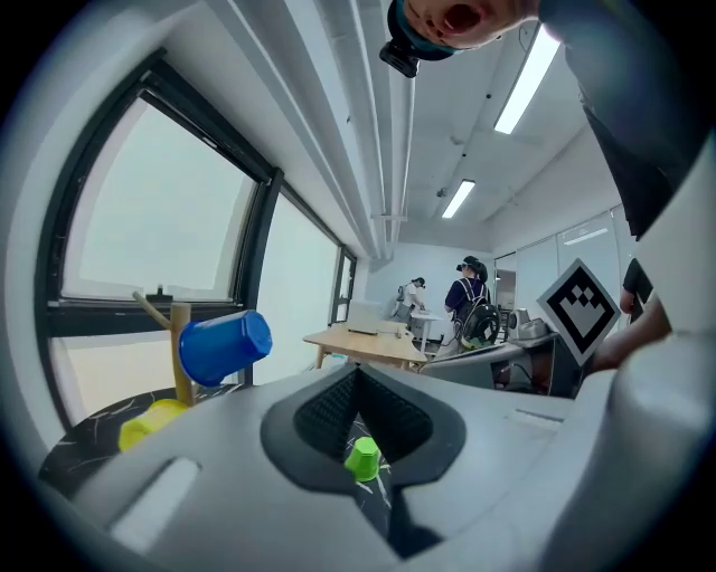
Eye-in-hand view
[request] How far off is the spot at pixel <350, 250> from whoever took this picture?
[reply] Approx. 305.4 cm
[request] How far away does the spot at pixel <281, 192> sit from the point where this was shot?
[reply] Approx. 109.9 cm
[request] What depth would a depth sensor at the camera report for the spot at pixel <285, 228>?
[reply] Approx. 123.5 cm
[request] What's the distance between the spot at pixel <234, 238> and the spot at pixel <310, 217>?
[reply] Approx. 85.6 cm
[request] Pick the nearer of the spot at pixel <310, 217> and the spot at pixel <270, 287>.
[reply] The spot at pixel <270, 287>
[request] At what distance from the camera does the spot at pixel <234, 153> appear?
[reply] Approx. 57.9 cm
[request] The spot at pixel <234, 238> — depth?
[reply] Approx. 80.0 cm
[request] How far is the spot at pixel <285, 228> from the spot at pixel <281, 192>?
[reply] Approx. 27.6 cm
